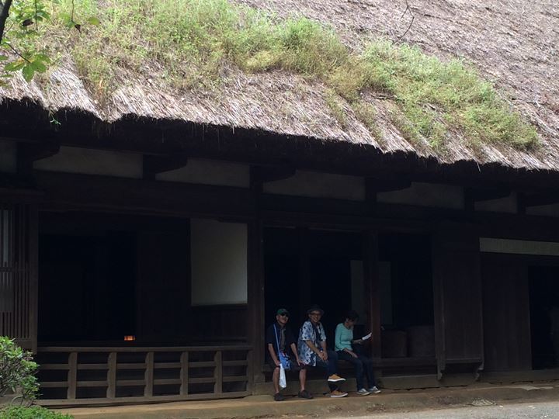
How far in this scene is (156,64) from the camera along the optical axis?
861 centimetres

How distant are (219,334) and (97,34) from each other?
407 cm

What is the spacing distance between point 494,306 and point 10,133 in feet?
24.2

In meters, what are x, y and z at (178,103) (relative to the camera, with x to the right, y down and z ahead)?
(-0.97, -1.02, 8.07)

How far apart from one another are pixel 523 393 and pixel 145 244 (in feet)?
18.1

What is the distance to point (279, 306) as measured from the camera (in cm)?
1404

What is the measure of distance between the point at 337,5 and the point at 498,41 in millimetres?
2859

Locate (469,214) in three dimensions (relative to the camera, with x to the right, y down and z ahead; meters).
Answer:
(2.63, 0.07, 11.63)

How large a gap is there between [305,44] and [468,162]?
2357 mm

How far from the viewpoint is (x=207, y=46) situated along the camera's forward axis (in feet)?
30.1

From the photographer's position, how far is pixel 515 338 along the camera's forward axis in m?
12.3

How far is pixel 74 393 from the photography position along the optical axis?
338 inches

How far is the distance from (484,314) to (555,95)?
326cm

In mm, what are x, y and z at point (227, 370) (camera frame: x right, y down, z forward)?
(-622, 1912, 9961)

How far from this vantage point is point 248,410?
29.7 ft

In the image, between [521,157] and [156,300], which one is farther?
[156,300]

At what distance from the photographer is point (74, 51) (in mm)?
8172

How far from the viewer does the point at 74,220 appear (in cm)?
1151

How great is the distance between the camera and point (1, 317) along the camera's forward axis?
26.5 feet

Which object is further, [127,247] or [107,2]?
[127,247]
